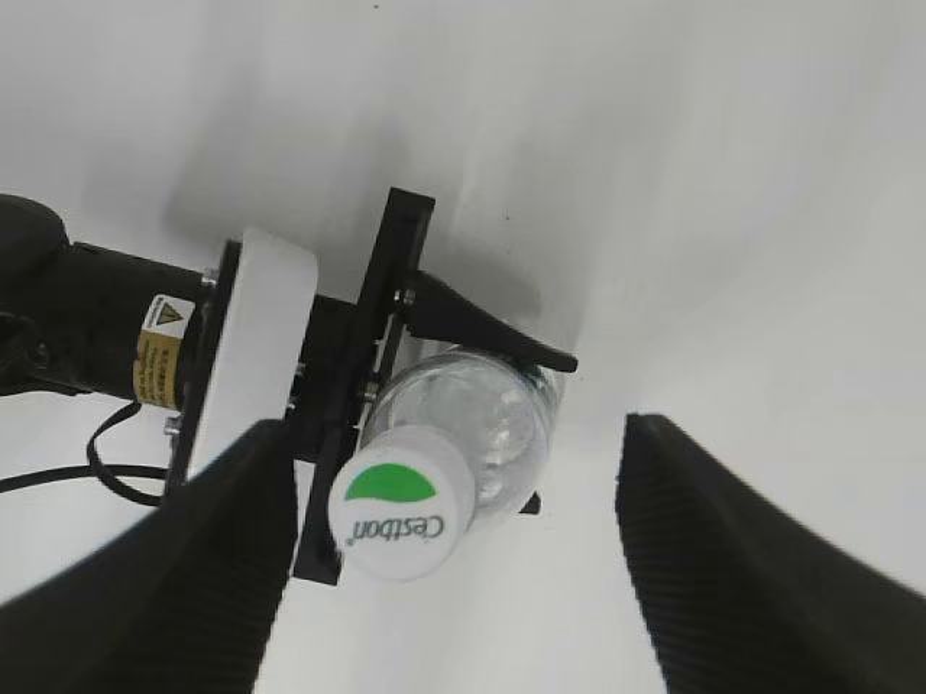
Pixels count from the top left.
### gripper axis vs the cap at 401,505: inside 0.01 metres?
Nope.

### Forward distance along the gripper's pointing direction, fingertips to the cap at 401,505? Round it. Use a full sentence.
The cap at 401,505 lies ahead of the gripper tips, along the gripper axis, by 0.02 metres.

